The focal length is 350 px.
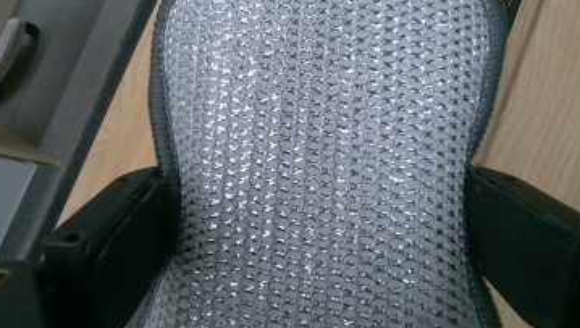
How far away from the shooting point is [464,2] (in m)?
0.09

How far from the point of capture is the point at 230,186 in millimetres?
84

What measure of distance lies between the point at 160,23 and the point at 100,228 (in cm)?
5.4

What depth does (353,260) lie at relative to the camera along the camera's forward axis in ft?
0.27

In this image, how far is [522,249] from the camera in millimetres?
72

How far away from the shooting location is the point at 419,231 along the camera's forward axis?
8.3cm

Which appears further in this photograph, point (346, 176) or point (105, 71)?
point (105, 71)

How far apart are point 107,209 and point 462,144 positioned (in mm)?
82

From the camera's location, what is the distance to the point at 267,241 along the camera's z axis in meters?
0.08

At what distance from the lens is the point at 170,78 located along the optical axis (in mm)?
87

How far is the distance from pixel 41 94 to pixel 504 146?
1.68m

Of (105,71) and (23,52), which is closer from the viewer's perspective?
(105,71)

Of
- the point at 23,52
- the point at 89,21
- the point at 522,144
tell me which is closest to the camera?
the point at 522,144

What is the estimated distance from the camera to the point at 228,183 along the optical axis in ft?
0.28

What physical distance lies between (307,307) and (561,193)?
22.4 cm

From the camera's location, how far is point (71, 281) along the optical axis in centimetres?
5.8

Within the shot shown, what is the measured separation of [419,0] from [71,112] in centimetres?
151.6

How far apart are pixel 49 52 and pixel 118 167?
1.44 metres

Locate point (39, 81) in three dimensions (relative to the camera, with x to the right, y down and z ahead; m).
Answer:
(-1.061, -0.349, 1.424)

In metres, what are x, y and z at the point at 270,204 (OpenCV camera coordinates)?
(-0.005, 0.010, 0.084)

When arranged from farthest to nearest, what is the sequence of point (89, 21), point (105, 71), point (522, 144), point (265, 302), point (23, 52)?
point (23, 52), point (89, 21), point (105, 71), point (522, 144), point (265, 302)

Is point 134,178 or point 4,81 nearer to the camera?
point 134,178

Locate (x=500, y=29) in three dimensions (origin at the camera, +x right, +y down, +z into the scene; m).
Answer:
(0.052, -0.033, 0.089)
